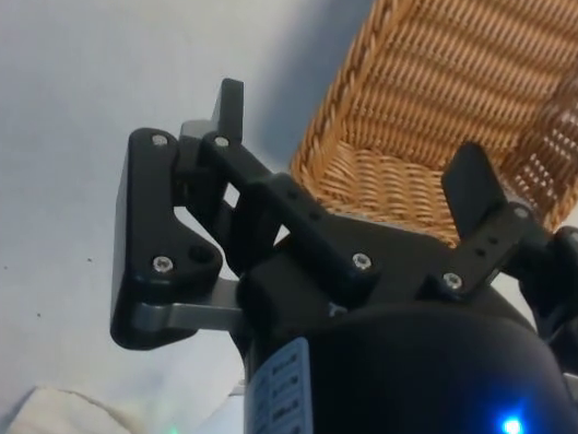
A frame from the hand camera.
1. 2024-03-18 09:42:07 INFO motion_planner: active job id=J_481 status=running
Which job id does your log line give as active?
The active job id in the log line is J_481.
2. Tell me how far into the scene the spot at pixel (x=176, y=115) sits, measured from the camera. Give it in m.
0.470
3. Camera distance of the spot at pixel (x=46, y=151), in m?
0.485
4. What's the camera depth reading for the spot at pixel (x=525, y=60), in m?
0.444
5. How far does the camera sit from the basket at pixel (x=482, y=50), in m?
0.437
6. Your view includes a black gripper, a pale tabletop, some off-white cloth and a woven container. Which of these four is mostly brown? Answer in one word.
Container
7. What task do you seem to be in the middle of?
I seem to be moving my gripper near a wicker basket, perhaps to put something in it or take something out, though I can't tell which.
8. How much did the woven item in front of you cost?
I can't tell its price from a photo.
